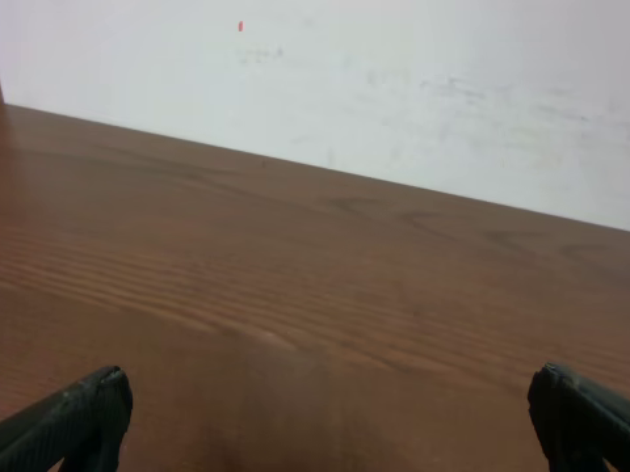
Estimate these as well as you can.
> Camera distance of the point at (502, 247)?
It's roughly 49.9 cm from the lens.
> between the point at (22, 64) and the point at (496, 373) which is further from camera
It's the point at (22, 64).
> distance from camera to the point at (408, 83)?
The depth is 53.0 cm.
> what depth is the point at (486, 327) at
Close to 37.3 cm.
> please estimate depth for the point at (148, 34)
Maybe 55.3 cm.
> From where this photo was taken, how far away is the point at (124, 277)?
36.3 cm or so.
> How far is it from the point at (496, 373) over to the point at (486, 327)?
Estimated: 5.3 cm.
